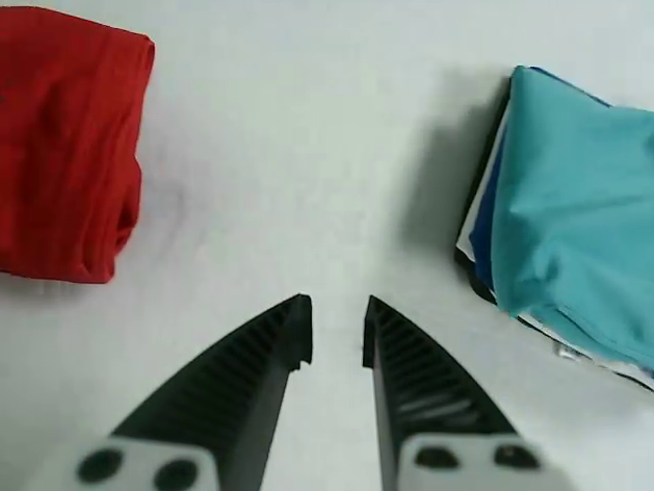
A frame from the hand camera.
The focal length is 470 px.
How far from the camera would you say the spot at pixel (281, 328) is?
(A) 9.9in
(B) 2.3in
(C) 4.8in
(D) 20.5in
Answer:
C
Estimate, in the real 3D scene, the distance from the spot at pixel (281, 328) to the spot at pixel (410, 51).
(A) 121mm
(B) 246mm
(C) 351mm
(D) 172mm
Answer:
B
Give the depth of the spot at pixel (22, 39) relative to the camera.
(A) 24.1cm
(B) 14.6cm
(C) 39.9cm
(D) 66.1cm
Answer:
A
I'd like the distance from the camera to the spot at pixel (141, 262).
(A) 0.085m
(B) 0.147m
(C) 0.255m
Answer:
C
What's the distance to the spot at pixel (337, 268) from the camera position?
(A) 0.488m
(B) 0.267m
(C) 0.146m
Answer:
B
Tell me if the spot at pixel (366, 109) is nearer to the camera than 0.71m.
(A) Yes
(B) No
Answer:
A
